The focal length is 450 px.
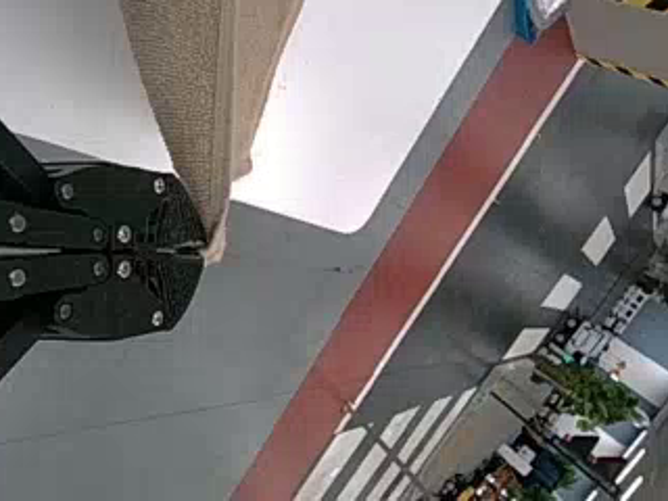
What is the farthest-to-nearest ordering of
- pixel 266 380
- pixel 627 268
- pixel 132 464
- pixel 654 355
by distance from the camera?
pixel 654 355, pixel 627 268, pixel 266 380, pixel 132 464

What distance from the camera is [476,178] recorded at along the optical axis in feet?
8.97

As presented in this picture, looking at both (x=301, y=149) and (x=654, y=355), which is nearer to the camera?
(x=301, y=149)

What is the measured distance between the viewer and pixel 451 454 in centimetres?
750.8

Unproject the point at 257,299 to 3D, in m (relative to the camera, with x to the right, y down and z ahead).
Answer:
(-0.321, 0.208, 1.943)

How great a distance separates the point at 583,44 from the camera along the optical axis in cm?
253.9

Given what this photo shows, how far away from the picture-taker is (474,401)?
651.8cm

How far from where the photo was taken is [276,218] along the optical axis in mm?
1753

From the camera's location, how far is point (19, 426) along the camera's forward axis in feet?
4.85

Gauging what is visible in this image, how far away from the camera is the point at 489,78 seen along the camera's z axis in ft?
7.28

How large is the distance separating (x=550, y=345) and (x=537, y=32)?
25.832ft

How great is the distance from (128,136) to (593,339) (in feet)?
31.73

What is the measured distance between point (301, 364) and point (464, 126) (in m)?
1.54

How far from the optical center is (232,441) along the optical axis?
246.9 cm

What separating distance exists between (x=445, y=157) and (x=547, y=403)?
8738mm

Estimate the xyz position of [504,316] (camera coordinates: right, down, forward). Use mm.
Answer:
(1953, 755, 5107)

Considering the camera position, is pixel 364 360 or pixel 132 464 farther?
pixel 364 360

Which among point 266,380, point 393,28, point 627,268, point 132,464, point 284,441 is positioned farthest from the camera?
point 627,268

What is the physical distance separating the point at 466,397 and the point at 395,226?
179.29 inches

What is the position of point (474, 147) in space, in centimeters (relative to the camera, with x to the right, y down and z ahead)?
(79.1, -57.9, 250.1)

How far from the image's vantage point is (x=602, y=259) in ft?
25.25

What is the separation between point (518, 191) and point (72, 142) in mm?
3353

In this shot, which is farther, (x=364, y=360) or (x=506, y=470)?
(x=506, y=470)
